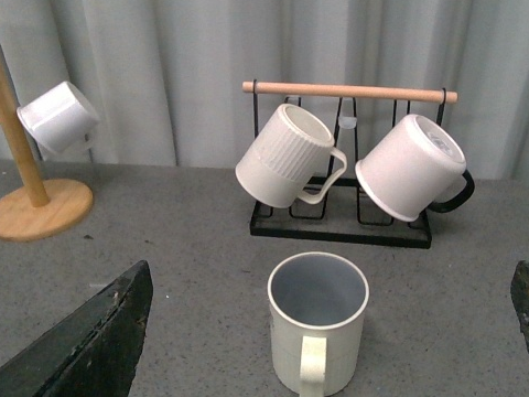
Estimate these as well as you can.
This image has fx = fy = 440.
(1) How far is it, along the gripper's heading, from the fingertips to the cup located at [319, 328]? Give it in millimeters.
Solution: Close to 145 mm.
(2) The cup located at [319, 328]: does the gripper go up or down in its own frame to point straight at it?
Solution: It's down in the gripper's frame.
